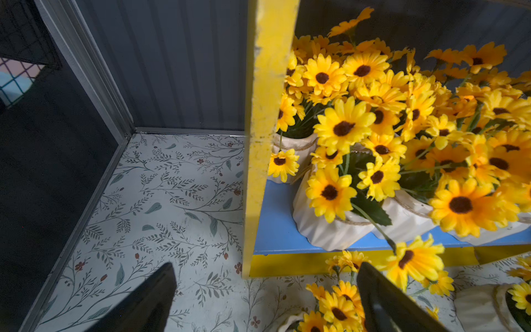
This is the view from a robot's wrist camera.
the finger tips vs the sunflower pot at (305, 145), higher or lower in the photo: lower
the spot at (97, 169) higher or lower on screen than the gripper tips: higher
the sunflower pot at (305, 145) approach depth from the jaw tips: 15.9 cm
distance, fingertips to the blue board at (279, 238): 14.2 cm
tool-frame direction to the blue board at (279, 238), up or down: down
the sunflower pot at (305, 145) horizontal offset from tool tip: 5.0 cm right
